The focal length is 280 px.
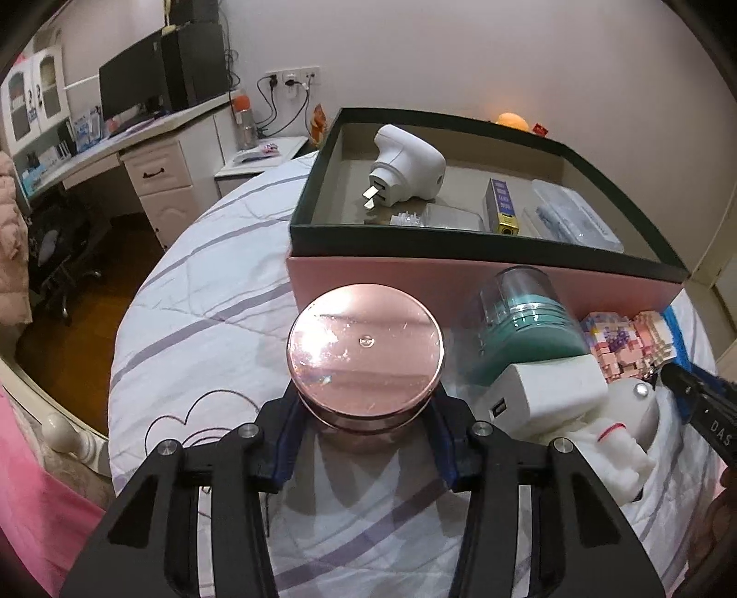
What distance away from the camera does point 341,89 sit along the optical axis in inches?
37.79

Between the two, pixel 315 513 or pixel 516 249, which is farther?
pixel 516 249

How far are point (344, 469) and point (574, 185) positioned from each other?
358mm

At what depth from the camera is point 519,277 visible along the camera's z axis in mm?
106

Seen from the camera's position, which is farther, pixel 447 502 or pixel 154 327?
pixel 154 327

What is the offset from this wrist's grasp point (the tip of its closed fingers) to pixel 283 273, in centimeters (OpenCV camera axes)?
(-4.6, -5.2, 3.2)

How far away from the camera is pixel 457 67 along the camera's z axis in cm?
83.3

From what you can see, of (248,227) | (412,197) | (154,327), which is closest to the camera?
(154,327)

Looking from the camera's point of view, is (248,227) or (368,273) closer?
(368,273)

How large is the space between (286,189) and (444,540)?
26.7 centimetres

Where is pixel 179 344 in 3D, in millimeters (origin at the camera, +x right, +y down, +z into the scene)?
(-97, 22, 128)

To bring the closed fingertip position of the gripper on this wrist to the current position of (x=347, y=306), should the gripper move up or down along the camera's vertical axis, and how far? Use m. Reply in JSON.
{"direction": "up", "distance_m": 0.034}

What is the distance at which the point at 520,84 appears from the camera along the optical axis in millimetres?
825

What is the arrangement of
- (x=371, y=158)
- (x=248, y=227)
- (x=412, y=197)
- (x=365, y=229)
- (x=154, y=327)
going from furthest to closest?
(x=371, y=158) → (x=412, y=197) → (x=248, y=227) → (x=154, y=327) → (x=365, y=229)

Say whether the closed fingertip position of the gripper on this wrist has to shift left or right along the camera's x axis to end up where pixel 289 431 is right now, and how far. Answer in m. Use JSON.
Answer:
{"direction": "left", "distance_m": 0.022}

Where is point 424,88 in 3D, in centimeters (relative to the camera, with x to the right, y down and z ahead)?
(26.8, -91.1, 93.0)

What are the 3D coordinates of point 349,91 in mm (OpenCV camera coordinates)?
(-51, -906, 967)

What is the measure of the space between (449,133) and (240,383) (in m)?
0.306

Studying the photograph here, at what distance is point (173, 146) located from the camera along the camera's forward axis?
26.31 inches

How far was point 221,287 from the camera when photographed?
0.154 meters

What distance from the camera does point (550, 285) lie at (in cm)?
11.1

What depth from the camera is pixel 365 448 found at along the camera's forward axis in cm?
9.6

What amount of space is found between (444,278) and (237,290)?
11.3cm

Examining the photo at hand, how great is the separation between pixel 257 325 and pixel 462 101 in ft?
4.274

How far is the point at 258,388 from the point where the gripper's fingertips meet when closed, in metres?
0.048

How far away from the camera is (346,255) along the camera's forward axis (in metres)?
0.111

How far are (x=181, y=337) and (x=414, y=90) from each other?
1272 mm
